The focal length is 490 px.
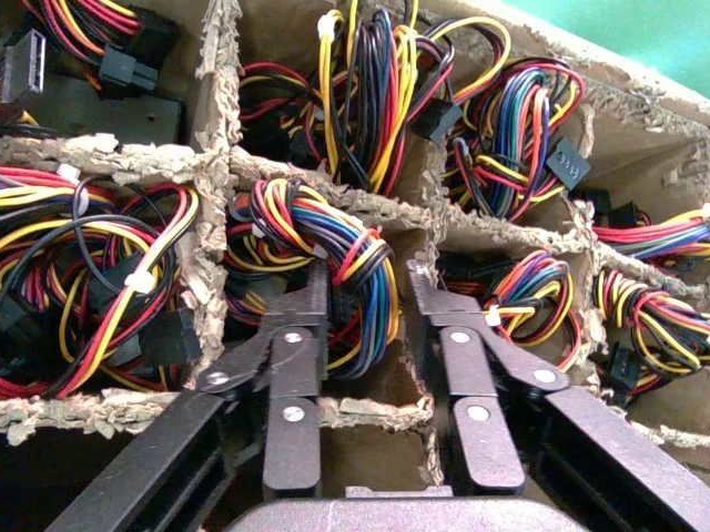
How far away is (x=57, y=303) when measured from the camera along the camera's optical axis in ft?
0.546

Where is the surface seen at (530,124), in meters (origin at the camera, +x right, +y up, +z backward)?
(0.085, 0.069, -0.239)

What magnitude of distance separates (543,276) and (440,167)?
72 mm

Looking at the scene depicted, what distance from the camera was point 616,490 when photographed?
81mm

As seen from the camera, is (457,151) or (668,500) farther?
(457,151)

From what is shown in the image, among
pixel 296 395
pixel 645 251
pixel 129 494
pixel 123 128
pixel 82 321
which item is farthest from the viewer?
pixel 645 251

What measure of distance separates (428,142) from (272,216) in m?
0.089

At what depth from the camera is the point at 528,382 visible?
0.097m

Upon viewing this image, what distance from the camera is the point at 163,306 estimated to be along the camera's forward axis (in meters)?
0.167

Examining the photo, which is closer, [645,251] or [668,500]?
[668,500]

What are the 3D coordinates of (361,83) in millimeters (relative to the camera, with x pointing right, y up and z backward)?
(2, 75, -200)

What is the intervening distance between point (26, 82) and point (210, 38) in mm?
71

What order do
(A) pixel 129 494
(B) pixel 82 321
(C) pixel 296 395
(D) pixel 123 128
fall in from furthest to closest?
(D) pixel 123 128, (B) pixel 82 321, (C) pixel 296 395, (A) pixel 129 494

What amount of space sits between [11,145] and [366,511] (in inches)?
6.50

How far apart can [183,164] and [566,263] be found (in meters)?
0.184

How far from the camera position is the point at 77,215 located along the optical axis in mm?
155

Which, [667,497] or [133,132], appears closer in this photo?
[667,497]

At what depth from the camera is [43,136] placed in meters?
0.161

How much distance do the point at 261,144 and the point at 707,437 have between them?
0.282 metres

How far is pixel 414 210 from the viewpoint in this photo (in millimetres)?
212

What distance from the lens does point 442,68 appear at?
20.7 centimetres

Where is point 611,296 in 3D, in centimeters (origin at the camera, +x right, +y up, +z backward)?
(13.4, -1.6, -25.7)

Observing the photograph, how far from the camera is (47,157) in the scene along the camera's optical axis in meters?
0.158
